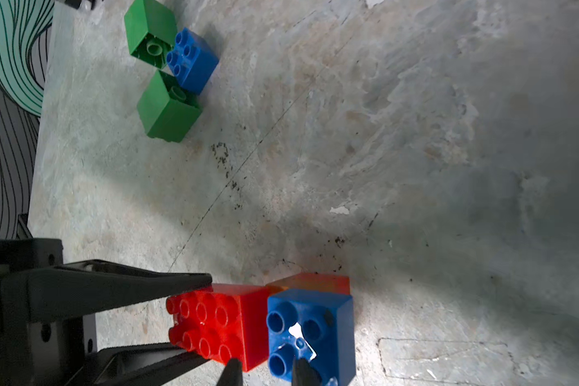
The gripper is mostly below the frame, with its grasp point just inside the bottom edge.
the small blue brick near (315, 315) ahead of fingertips along the tool axis - 0.5 in.
the small blue brick near (315, 315) left/right of gripper - Right.
hand-cam up/down offset from the gripper's centerline to the small blue brick near (315, 315) - Up: 0.5 in.
